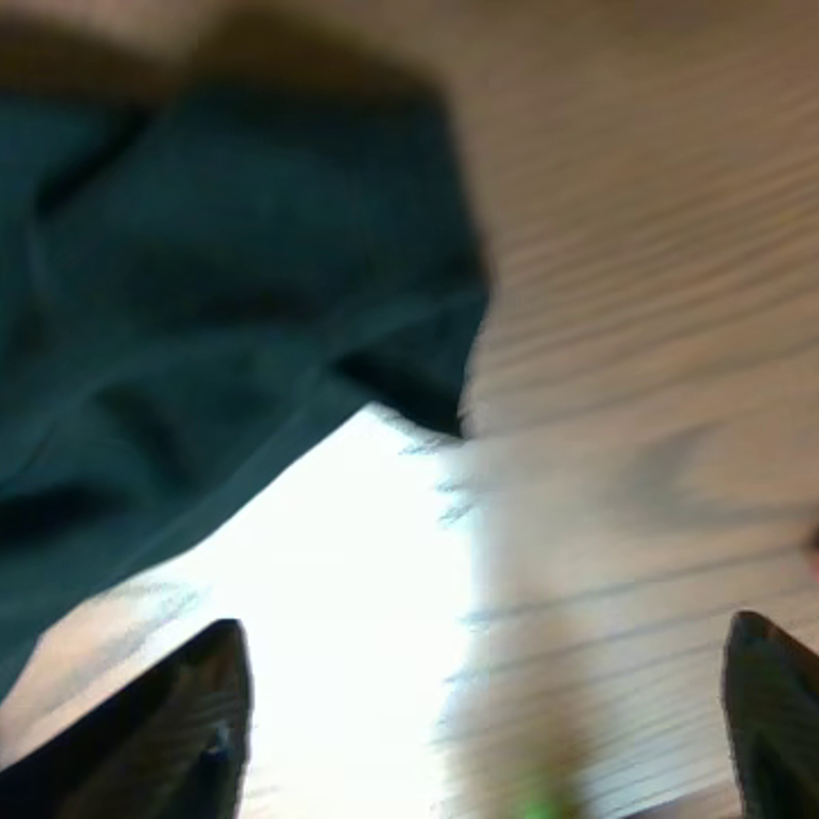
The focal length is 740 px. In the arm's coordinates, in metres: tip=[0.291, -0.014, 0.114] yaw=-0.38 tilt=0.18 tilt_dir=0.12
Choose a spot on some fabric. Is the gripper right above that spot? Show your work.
Fabric: at (96, 296)
Spot straight below the gripper: (413, 379)
Gap right in the picture: about -0.084 m
Gap up in the picture: about 0.026 m
Picture right, in the arm's axes = (cos(yaw), sin(yaw)) = (cos(-0.38), sin(-0.38)) = (0.929, -0.371)
Picture up, in the arm's axes = (-sin(yaw), cos(yaw)) = (0.371, 0.929)
Move = gap right * picture right + gap up * picture up = -0.084 * (0.929, -0.371) + 0.026 * (0.371, 0.929) = (-0.068, 0.055) m
Target = tip + move = (0.291, -0.014) + (-0.068, 0.055) = (0.223, 0.041) m
Distance to move = sqrt((-0.068)^2 + 0.055^2) = 0.087 m
Lined up (within 0.02 m)? 0.087 >= 0.02, so no
